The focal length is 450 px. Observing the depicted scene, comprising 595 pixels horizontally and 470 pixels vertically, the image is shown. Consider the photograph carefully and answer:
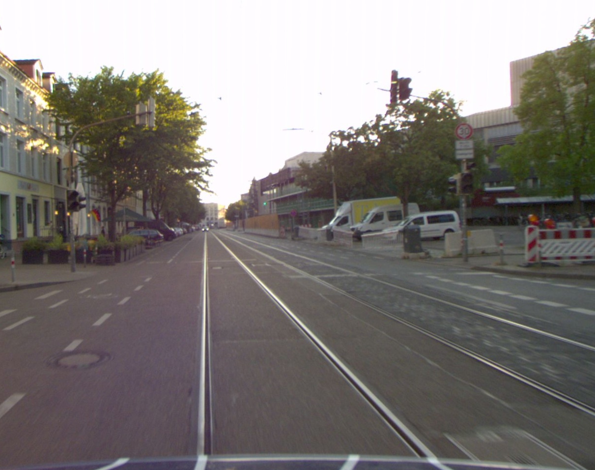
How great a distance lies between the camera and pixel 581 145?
39650 millimetres

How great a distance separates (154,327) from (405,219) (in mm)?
26595

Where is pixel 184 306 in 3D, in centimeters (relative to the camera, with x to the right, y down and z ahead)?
(-243, 147, 899)

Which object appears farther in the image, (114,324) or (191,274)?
(191,274)

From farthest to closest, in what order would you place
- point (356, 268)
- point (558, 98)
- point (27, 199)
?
point (558, 98), point (27, 199), point (356, 268)

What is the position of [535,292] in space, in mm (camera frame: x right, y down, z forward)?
(4872, 1238, 10959)

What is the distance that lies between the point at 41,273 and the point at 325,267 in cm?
1049

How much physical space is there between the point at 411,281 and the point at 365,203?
29.2 meters

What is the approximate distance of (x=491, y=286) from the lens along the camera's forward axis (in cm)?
1219

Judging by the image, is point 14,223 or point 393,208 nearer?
point 14,223

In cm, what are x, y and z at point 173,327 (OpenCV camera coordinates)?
(-214, 154, 723)

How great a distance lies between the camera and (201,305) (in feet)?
30.1

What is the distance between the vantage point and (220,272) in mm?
15187

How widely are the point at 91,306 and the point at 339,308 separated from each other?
202 inches

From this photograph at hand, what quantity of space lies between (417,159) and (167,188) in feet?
98.5

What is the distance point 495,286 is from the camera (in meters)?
12.2

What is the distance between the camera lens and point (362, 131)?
3532cm

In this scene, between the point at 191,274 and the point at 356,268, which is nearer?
the point at 191,274

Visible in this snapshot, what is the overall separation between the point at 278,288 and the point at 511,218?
47.2 metres

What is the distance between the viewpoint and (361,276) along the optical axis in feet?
46.4

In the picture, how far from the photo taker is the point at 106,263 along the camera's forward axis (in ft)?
60.1

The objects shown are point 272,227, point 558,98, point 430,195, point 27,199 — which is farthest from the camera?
point 272,227

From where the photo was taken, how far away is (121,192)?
88.6ft
